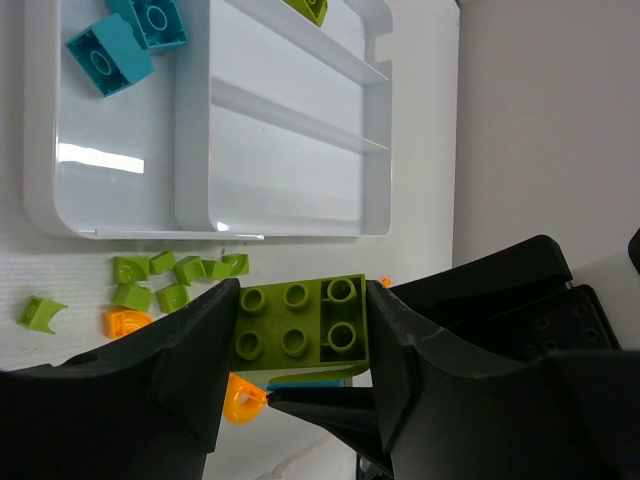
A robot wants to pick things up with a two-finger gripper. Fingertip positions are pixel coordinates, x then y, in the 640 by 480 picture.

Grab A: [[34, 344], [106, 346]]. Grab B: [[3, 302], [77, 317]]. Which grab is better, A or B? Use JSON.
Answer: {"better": "B", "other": "slips"}

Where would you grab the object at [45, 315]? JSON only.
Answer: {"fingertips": [[2, 304], [75, 322]]}

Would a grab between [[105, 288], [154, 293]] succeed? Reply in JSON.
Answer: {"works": true}

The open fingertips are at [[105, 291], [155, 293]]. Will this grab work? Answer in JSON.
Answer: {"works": true}

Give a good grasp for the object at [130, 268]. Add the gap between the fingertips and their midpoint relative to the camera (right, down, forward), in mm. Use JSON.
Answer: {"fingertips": [[92, 285], [165, 290]], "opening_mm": 47, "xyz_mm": [-118, 26, 240]}

